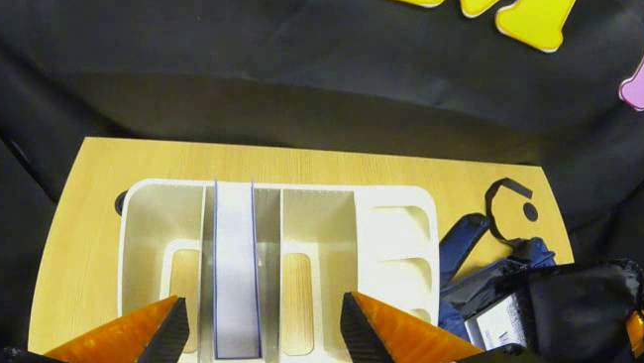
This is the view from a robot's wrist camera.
camera-to-white bookshelf at (392, 224) distance: 33.4 centimetres
Euclidean the white bookshelf at (392, 224)–the spot at pixel (464, 63): 28.2 centimetres
estimated depth of the spot at pixel (202, 40): 33.9 centimetres
depth reading for the spot at pixel (137, 228): 29.0 centimetres
distance between the spot at pixel (9, 100) and the spot at pixel (200, 60): 40.0 centimetres
